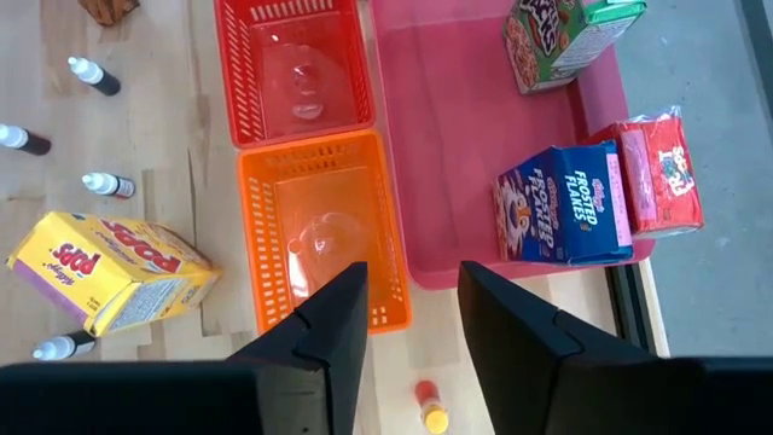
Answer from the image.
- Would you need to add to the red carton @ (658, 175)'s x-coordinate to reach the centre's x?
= no
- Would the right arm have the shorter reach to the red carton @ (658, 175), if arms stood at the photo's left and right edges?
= yes
